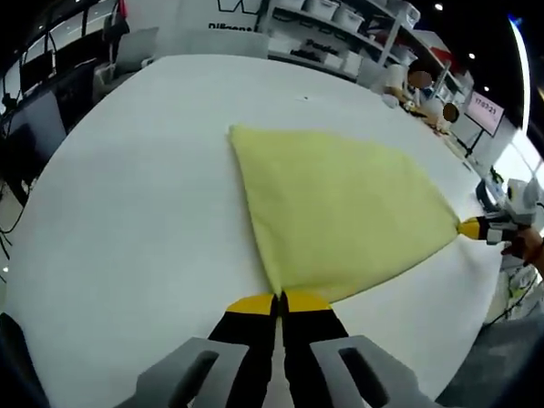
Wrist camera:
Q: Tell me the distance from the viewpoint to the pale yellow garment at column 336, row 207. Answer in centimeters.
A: 18.6
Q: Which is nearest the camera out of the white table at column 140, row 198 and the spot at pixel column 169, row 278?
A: spot at pixel column 169, row 278
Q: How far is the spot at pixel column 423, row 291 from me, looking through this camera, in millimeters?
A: 146
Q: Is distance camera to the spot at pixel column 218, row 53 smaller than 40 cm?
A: no
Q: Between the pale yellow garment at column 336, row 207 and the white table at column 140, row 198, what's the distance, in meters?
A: 0.188
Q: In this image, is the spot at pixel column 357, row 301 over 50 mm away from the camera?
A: yes
